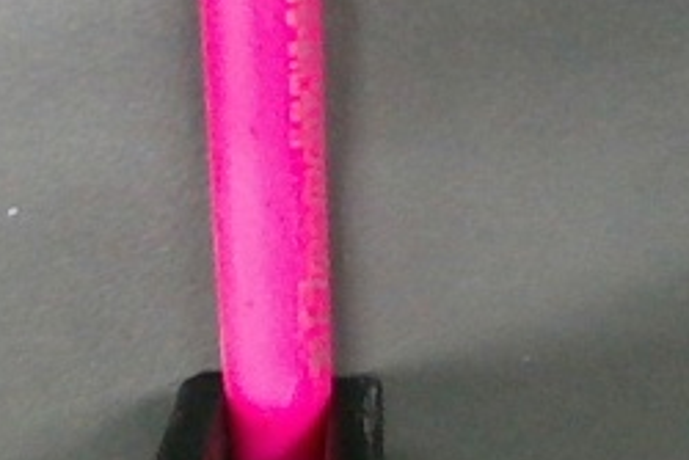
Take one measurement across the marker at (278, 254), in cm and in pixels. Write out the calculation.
Real size ≈ 1.4 cm
Edges: (215, 256), (325, 253)
Apparent size = √((325 - 215)² + (256 - 253)²) = 110 px
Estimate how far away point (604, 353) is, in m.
0.157
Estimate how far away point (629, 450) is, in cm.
16.0
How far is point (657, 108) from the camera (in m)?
0.149
